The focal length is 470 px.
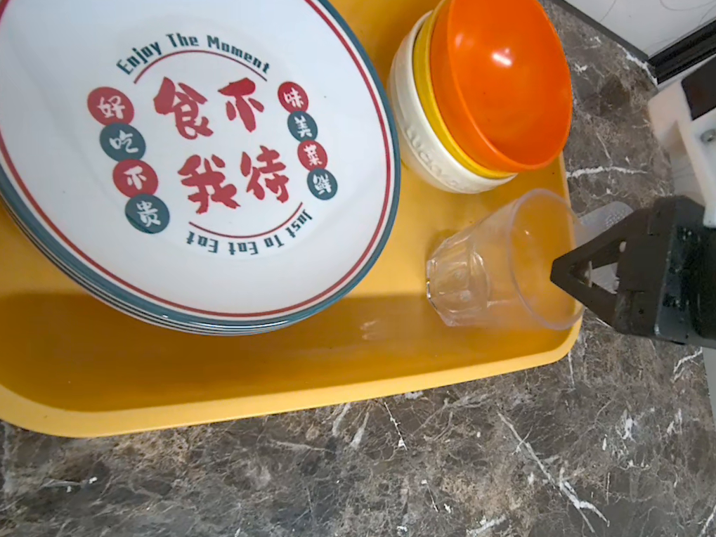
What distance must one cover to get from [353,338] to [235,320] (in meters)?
0.099

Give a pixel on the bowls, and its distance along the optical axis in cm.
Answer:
(493,72), 32.5 cm

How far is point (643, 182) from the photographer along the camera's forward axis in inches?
22.53

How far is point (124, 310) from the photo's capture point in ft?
0.693

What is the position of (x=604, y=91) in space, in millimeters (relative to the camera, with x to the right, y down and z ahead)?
(298, -197, 560)

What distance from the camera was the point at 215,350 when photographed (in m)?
0.259

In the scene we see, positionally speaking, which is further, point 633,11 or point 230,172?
point 633,11

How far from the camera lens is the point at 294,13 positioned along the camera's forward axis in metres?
0.289

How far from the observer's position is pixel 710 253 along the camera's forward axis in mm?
221

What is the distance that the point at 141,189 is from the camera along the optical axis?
236 millimetres

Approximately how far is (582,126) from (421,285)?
310 mm

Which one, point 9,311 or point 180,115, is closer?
point 9,311

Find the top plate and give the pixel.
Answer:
(178, 130)

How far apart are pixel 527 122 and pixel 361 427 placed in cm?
22.3

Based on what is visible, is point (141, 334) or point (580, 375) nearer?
point (141, 334)

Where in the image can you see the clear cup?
[493,262]

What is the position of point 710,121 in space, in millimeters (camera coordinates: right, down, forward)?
(187, -73, 241)

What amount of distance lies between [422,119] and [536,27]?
10.4cm

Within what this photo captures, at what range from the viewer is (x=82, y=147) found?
22.8cm

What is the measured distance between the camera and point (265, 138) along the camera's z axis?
27.4cm
